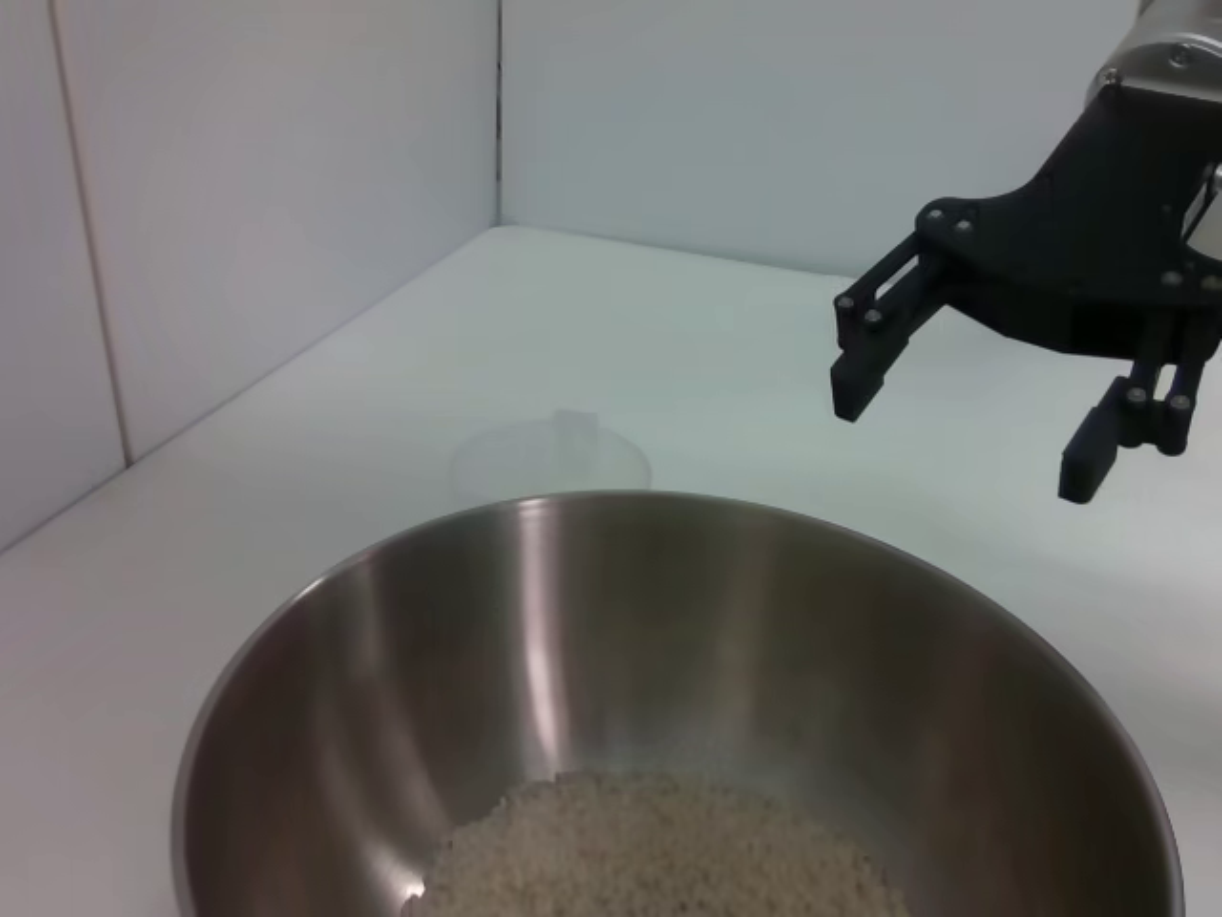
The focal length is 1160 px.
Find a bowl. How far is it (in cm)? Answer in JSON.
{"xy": [631, 652], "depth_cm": 38.1}
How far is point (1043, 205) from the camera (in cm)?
33.9
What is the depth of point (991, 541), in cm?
51.8
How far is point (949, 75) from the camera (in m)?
0.717
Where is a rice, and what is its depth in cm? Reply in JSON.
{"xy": [669, 849], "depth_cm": 35.5}
